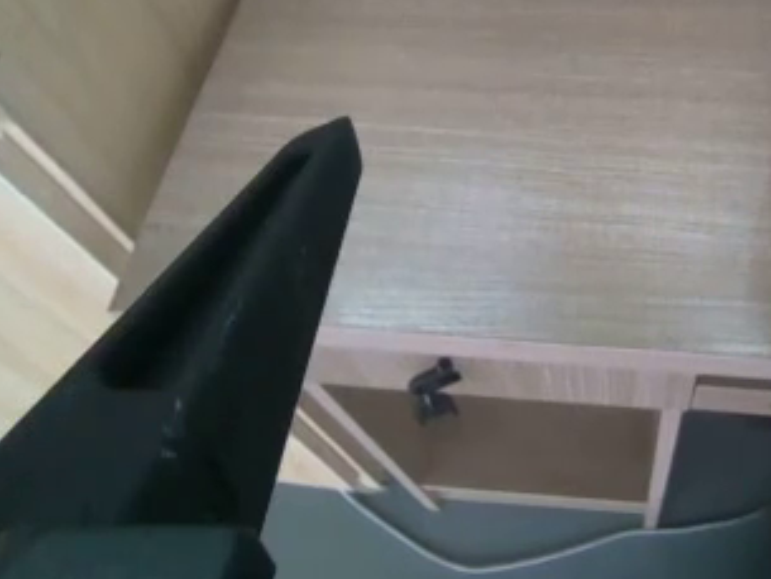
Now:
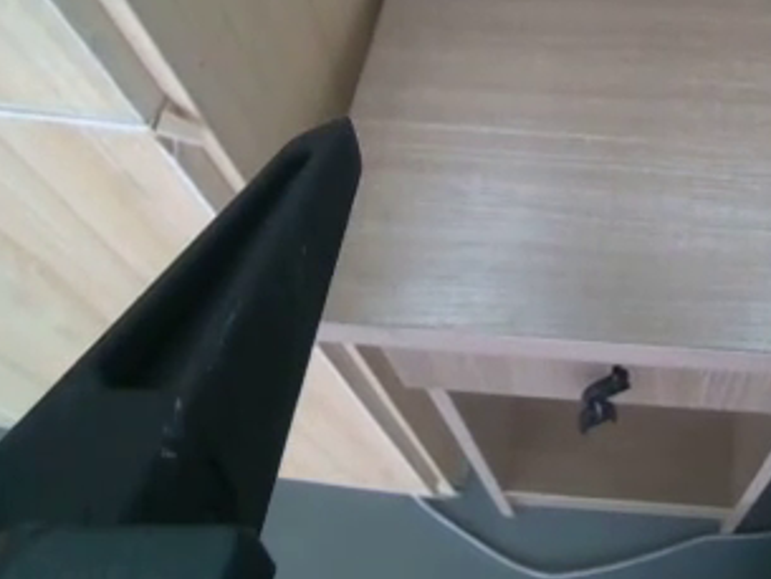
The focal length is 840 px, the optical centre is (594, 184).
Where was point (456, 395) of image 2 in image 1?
[330, 389]
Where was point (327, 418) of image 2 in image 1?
hidden
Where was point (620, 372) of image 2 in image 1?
[445, 364]
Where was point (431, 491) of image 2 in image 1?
[351, 485]
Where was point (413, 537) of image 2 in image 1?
[343, 532]
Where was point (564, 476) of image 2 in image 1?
[482, 470]
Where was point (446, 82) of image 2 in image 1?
[292, 75]
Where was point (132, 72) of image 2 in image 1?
out of view
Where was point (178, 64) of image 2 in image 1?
out of view
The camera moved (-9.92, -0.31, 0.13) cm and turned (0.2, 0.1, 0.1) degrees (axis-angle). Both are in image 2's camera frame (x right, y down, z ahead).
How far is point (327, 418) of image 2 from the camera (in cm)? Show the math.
In image 1: hidden, so can't triangulate
Depth ≈ 77.7 cm
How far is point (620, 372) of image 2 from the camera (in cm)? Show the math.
In image 1: (445, 364)
Lens distortion: small
Without the rotation = (445, 364) rotated by (-0.2, -0.1, -0.1) degrees = (444, 367)
Disparity in x = 444 - 620 = -176 px
Pixels from centre = 444 - 594 = -150 px
Depth = (focal length * move right - pixels from centre * move ahead) / disparity = (840 * (-9.92) - (-150) * 0.13) / (-176) = (-8332.8 - (-19.5)) / (-176) = -8313.3 / (-176) = 47.2 cm
